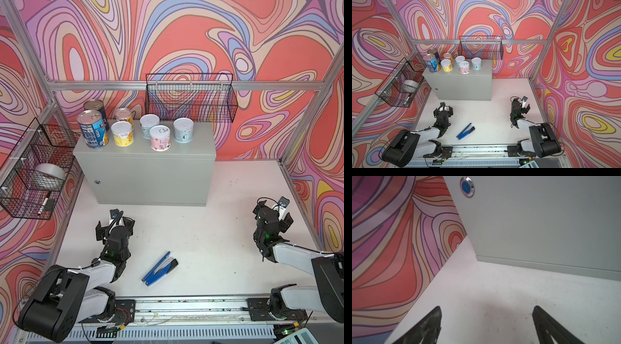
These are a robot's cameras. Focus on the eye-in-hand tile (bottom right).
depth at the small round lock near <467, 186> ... 15.3 cm
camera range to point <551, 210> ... 13.4 cm
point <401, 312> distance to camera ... 27.3 cm
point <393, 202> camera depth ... 24.6 cm
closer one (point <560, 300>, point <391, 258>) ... point <560, 300>
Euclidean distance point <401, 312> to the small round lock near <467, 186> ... 35.6 cm
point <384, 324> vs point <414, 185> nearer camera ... point <384, 324>
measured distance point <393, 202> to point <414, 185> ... 8.2 cm
